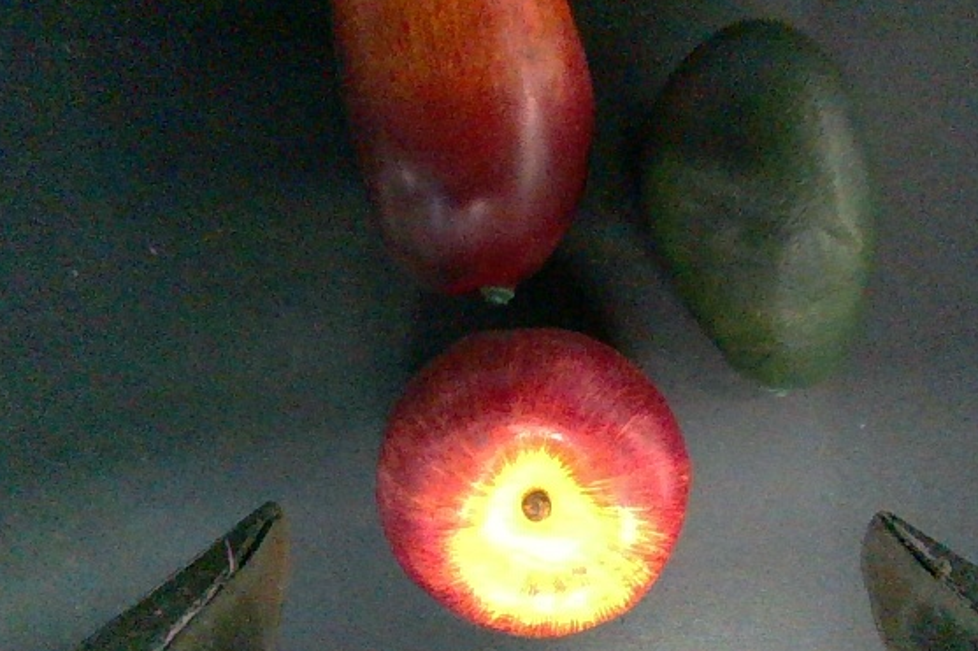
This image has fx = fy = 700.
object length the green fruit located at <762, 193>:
94 millimetres
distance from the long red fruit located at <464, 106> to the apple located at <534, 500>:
90 millimetres
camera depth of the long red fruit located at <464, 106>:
158 millimetres
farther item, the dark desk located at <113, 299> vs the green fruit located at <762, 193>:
the dark desk
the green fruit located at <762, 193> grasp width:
52 millimetres
